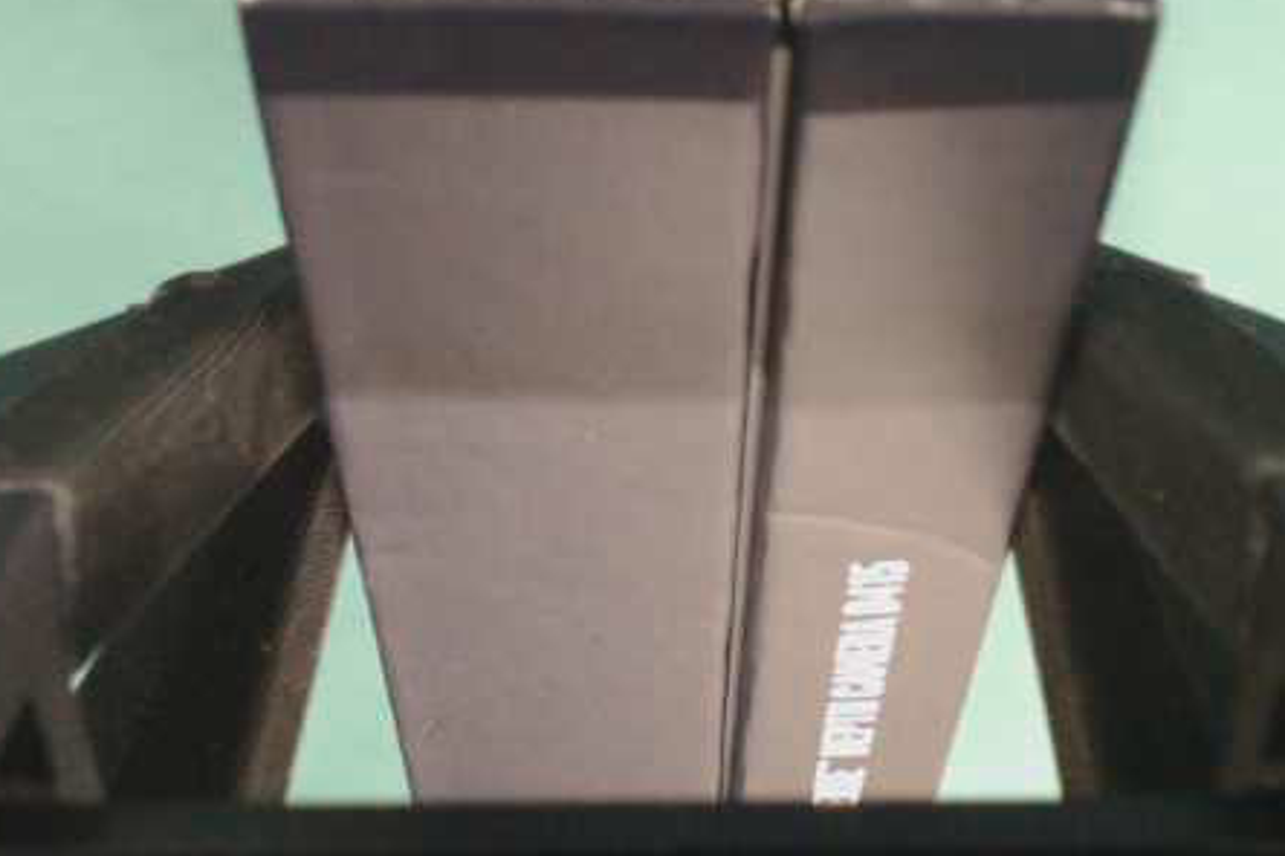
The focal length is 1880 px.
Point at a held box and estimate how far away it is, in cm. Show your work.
Location: (684, 134)
Opposite edges: (267, 137), (1124, 137)
Apparent span = 1124 − 267 = 857 px
Physical span ≈ 4.8 cm
Depth = focal length × physical span / apparent span = 1880 × 4.8 / 857 = 10.5 cm
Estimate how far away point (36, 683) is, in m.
0.093
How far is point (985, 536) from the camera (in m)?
0.135
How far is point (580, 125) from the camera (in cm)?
10.4
